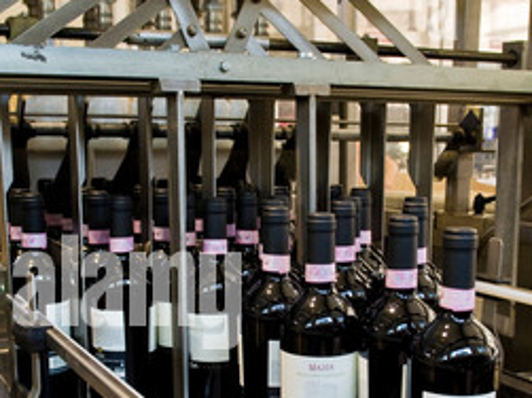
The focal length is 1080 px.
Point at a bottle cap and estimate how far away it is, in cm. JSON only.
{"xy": [460, 259], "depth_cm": 93.2}
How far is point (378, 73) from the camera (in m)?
1.307
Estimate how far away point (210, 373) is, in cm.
125.7
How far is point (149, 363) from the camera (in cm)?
133.5
